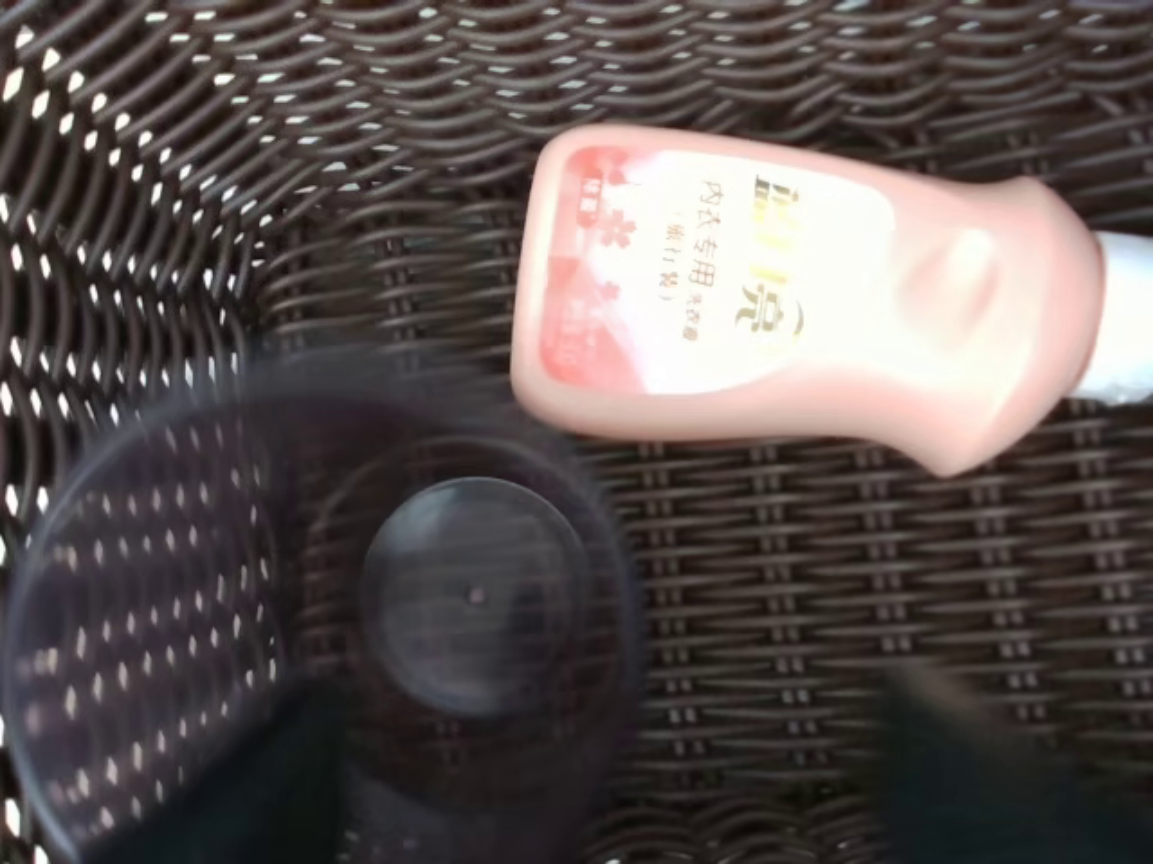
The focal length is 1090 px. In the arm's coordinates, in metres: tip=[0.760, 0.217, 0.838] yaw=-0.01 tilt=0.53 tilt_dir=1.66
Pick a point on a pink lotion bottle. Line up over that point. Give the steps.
Pink lotion bottle: at (795, 317)
Where the gripper would land: (629, 652)
Gap right in the picture ≈ 0.027 m
Gap up in the picture ≈ 0.054 m
Picture right, in the arm's axes = (cos(yaw), sin(yaw)) = (cos(-0.01), sin(-0.01)) = (1.000, -0.010)
Picture up, in the arm's axes = (-sin(yaw), cos(yaw)) = (0.010, 1.000)
Move = gap right × picture right + gap up × picture up = 0.027 × (1.000, -0.010) + 0.054 × (0.010, 1.000) = (0.028, 0.054) m
Goal = tip + move = (0.760, 0.217) + (0.028, 0.054) = (0.788, 0.271) m
Length of the move = √(0.028² + 0.054²) = 0.061 m
Lined up already (within 0.02 m)? 0.061 ≥ 0.02, so no
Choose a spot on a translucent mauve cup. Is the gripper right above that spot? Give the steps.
Translucent mauve cup: at (325, 612)
Where the gripper would land: (629, 652)
Gap right in the picture ≈ -0.059 m
Gap up in the picture ≈ 0.008 m
Picture right, in the arm's axes = (cos(yaw), sin(yaw)) = (cos(-0.01), sin(-0.01)) = (1.000, -0.010)
Picture up, in the arm's axes = (-sin(yaw), cos(yaw)) = (0.010, 1.000)
Move = gap right × picture right + gap up × picture up = -0.059 × (1.000, -0.010) + 0.008 × (0.010, 1.000) = (-0.059, 0.009) m
Goal = tip + move = (0.760, 0.217) + (-0.059, 0.009) = (0.701, 0.226) m
Length of the move = √((-0.059)² + 0.009²) = 0.060 m
Lined up (within 0.02 m)? 0.060 ≥ 0.02, so no
